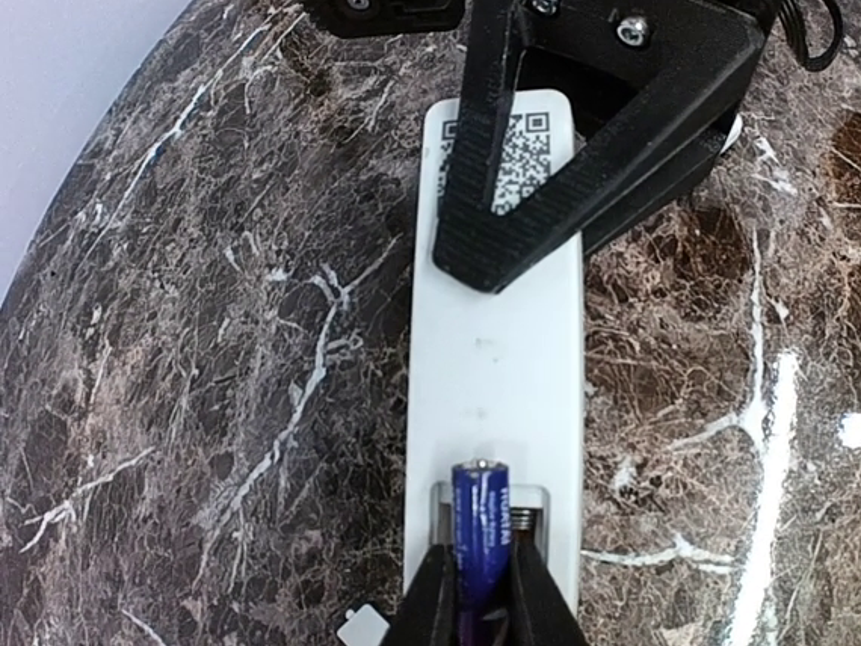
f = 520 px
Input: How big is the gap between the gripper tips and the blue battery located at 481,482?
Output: Approximately 0.9 in.
